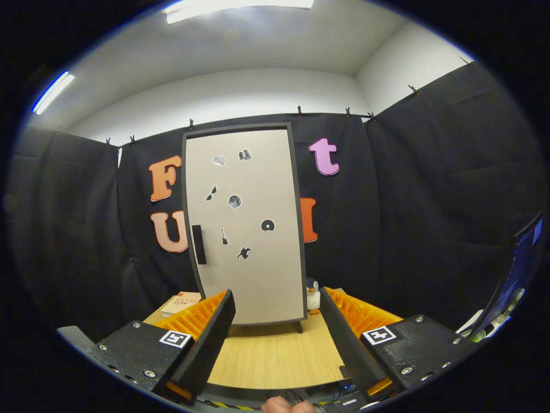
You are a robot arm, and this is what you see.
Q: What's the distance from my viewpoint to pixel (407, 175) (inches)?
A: 36 inches
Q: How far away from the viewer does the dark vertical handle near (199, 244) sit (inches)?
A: 18 inches
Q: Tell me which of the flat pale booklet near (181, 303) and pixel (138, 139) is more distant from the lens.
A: pixel (138, 139)
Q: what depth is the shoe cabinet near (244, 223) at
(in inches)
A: 19 inches
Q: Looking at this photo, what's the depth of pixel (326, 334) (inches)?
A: 22 inches
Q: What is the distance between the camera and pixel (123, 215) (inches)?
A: 40 inches
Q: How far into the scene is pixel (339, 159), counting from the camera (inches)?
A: 45 inches
